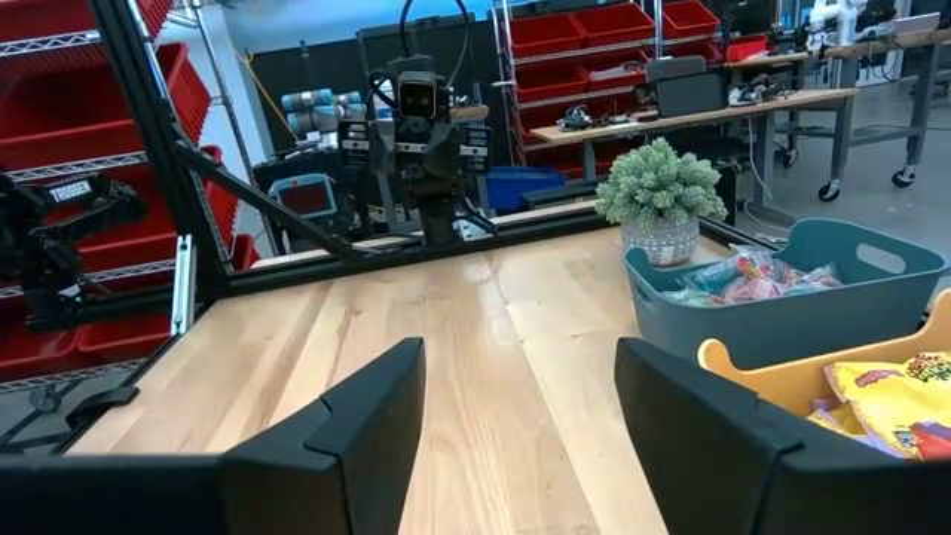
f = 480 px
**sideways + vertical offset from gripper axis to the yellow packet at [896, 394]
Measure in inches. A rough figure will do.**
right by 9 inches, then down by 4 inches

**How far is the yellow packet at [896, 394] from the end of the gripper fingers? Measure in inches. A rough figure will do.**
11 inches

